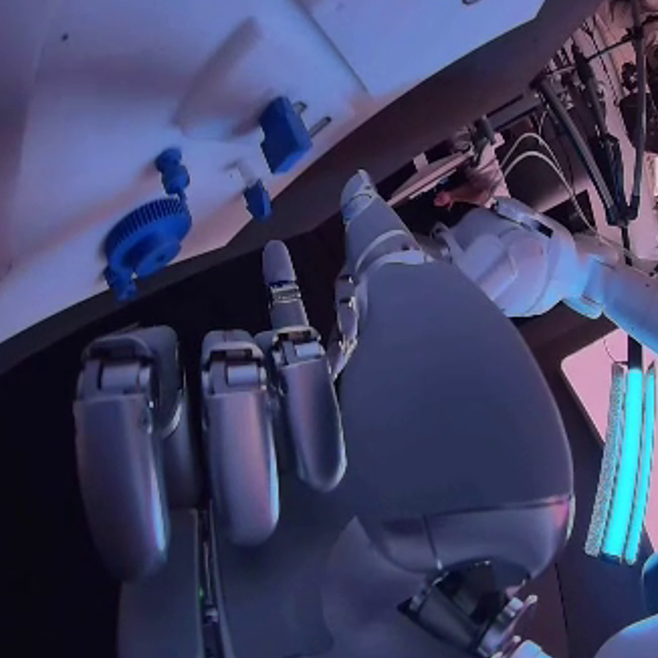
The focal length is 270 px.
<question>which is nearer, point 390,110 or point 120,257
a: point 120,257
b: point 390,110</question>
<answer>a</answer>
<question>Distance of point 170,57 from the lens?
a: 38 mm
b: 64 mm
c: 22 mm</question>
<answer>b</answer>
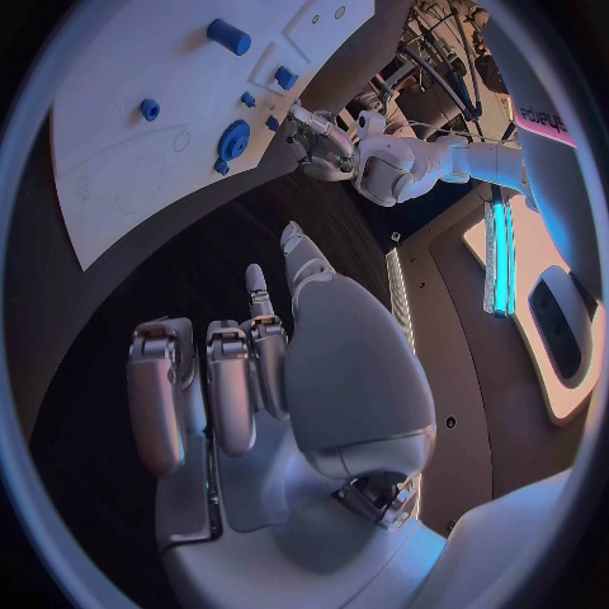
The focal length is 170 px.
<question>which is nearer, point 217,127 or point 241,155
a: point 241,155
b: point 217,127</question>
<answer>b</answer>
<question>Distance of point 411,292 from the lens?
a: 3654 mm
b: 1757 mm
c: 7600 mm
d: 845 mm</question>
<answer>b</answer>
